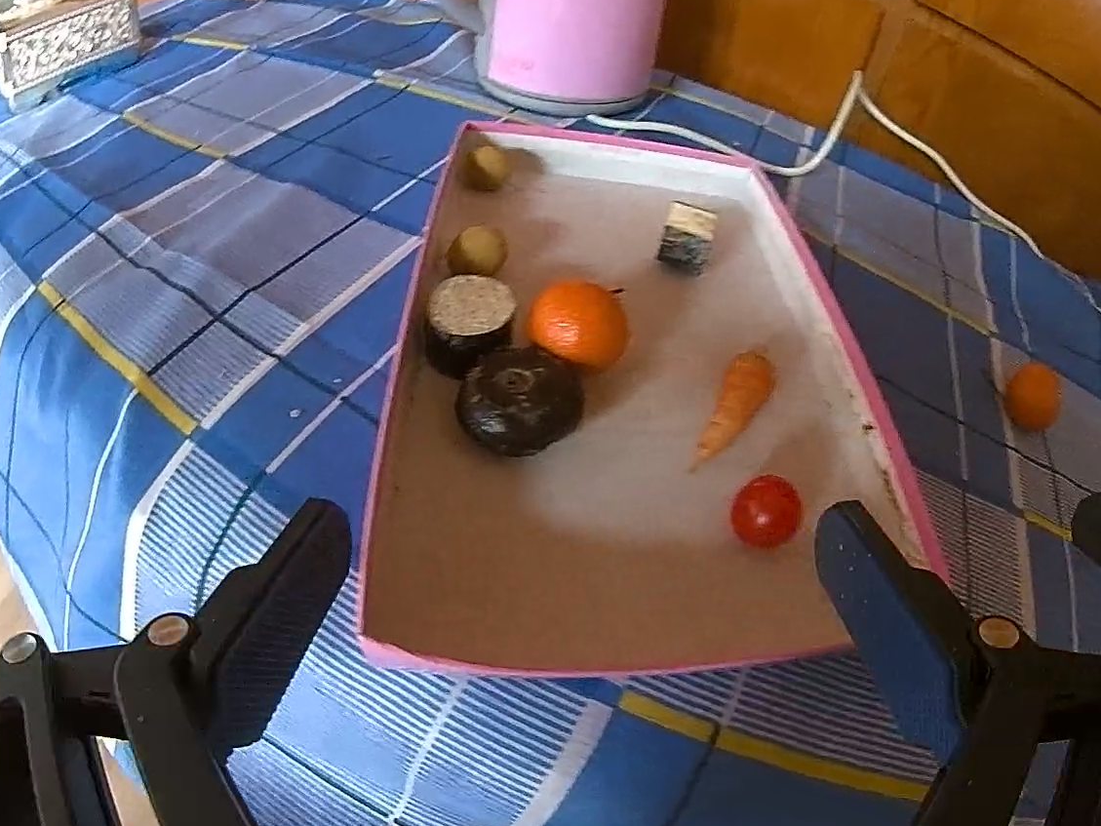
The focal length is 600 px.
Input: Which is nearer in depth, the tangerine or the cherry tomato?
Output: the cherry tomato
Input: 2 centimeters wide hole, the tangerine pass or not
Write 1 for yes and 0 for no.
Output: 0
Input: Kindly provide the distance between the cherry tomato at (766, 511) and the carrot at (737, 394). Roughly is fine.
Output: 6 centimeters
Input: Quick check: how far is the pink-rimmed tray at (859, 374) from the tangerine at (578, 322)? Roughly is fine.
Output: 12 centimeters
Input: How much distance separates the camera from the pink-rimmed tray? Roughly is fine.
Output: 24 centimeters
